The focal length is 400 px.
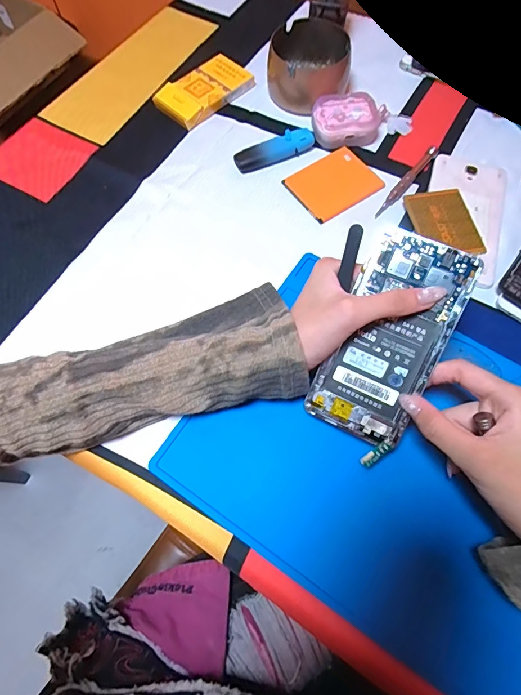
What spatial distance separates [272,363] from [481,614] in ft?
0.690

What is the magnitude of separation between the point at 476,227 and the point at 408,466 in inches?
9.04

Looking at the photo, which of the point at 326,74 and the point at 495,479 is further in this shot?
the point at 326,74

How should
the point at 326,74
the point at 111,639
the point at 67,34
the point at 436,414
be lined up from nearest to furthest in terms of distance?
the point at 436,414 < the point at 111,639 < the point at 326,74 < the point at 67,34

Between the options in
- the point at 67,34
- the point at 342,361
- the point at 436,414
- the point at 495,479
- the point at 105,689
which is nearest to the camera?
the point at 495,479

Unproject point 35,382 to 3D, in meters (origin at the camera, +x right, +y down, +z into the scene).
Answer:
(-0.150, 0.024, 0.266)

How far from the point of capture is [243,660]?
0.389 m

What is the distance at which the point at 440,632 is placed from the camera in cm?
25.9

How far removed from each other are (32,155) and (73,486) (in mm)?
872

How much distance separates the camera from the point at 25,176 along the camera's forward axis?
0.404 m

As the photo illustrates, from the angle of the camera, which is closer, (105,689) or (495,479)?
(495,479)

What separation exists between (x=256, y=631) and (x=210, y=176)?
46.4 cm

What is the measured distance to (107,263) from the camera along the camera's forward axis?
37.8 cm

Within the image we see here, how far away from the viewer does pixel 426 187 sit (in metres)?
0.393

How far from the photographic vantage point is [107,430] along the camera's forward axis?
0.284 metres

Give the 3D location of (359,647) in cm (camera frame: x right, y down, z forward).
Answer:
(7.0, 21.1, 28.1)

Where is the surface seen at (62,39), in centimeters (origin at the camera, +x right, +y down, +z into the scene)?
(-40.2, -62.6, 80.9)

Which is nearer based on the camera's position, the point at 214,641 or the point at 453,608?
the point at 453,608

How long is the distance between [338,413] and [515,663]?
18.3 centimetres

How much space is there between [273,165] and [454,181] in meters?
0.179

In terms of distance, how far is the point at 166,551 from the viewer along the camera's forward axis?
0.567m

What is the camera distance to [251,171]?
406 mm

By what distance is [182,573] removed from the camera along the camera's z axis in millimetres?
432
